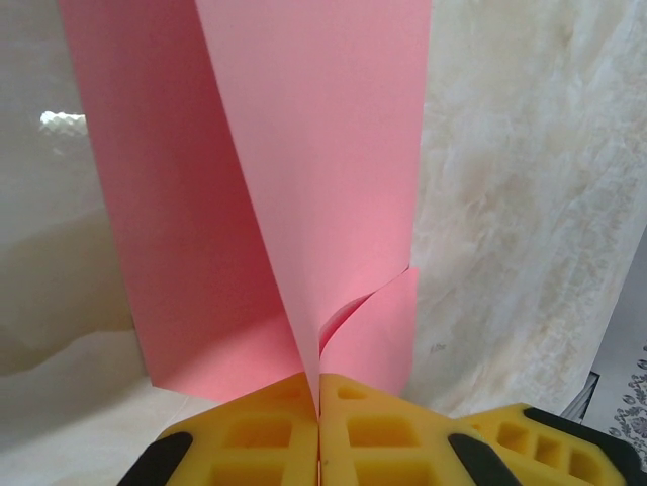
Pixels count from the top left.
distance pixel (x=424, y=177) and pixel (x=529, y=231)
I need it in mm. Return JSON. Answer: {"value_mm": 117}
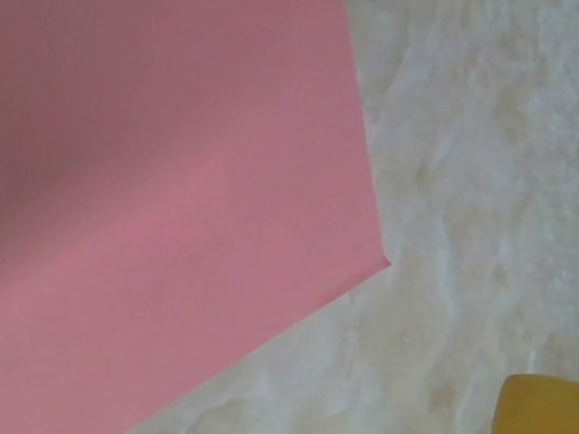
distance pixel (x=204, y=244) and pixel (x=110, y=120)
I need it in mm. Return JSON. Answer: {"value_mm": 40}
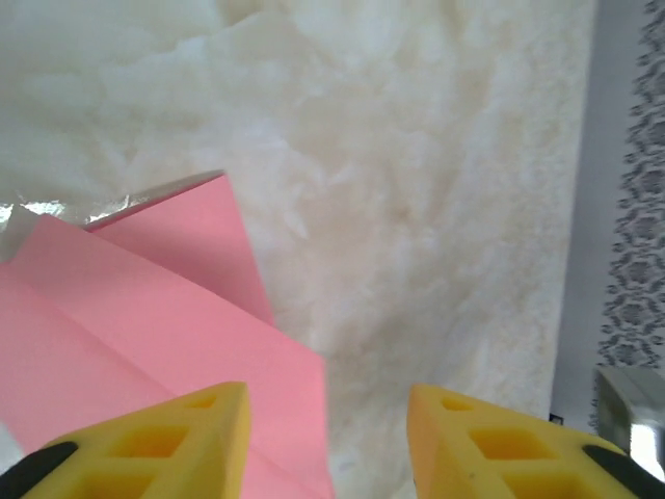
distance pixel (x=331, y=35) and pixel (x=154, y=78)
I need it in mm. Return JSON. Answer: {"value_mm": 89}
